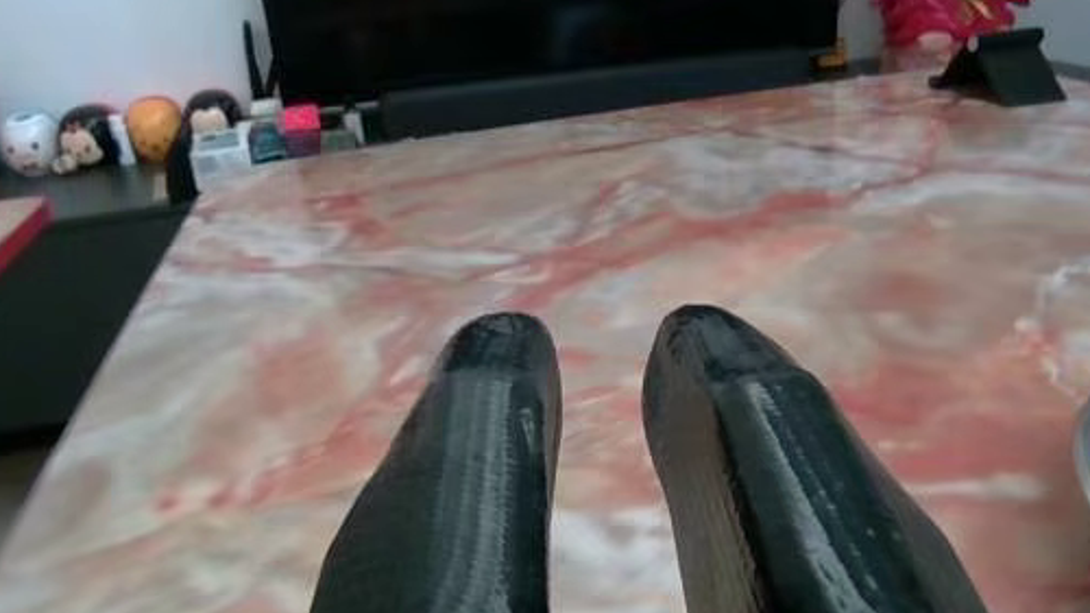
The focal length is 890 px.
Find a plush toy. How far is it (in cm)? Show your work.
Location: (86, 138)
Opposite edges: (76, 109), (87, 167)
Size in pixels = sqrt((87 - 76)**2 + (167 - 109)**2) = 59 px
Physical size ~ 10.8 cm
Depth = focal length * physical size / size in pixels = 890 * 10.8 / 59 = 162.9 cm
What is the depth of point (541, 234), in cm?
60.8
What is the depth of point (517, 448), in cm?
7.1
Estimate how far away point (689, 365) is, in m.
0.086
